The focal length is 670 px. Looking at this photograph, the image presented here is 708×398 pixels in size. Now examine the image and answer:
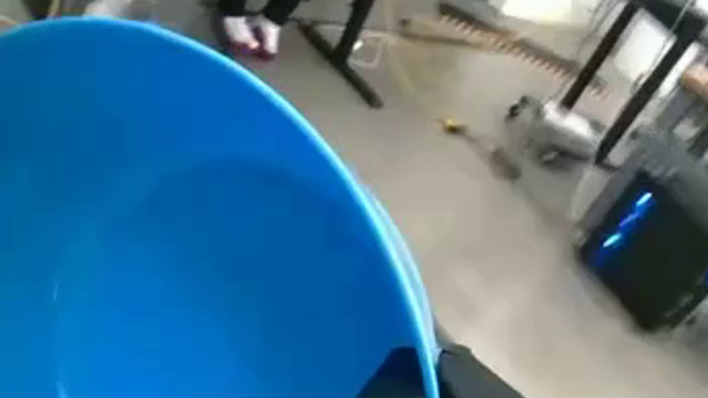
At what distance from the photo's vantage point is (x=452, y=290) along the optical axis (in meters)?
2.235

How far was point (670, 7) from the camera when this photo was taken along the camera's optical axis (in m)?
2.510

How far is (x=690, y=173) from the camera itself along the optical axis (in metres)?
2.531

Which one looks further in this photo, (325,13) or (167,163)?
(325,13)

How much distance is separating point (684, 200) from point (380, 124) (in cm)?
126.8

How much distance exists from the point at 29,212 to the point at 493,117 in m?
3.521

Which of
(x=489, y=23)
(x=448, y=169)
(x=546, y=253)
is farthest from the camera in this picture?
(x=489, y=23)

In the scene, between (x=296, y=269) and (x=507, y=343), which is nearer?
(x=296, y=269)

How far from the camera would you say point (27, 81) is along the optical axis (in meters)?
0.134

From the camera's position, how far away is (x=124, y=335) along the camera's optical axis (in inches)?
6.31

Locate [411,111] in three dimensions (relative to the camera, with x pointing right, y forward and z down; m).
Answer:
(0.274, 3.193, -0.405)

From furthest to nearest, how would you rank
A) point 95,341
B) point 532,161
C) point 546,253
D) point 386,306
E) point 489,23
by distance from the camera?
1. point 489,23
2. point 532,161
3. point 546,253
4. point 95,341
5. point 386,306

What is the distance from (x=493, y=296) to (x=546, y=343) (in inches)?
9.50

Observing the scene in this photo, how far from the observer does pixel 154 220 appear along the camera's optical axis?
157 mm

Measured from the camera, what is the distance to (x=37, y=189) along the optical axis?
154 mm

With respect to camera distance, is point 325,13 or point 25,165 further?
point 325,13

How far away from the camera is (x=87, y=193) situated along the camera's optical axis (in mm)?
156

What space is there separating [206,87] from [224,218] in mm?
34

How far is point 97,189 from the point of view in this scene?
6.12 inches

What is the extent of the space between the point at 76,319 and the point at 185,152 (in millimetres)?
52

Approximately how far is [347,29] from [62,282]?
9.765ft

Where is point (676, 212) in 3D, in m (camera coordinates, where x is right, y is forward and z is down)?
(1.189, 2.428, 0.050)

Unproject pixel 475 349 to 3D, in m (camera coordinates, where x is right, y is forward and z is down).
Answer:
(0.379, 2.042, 0.472)
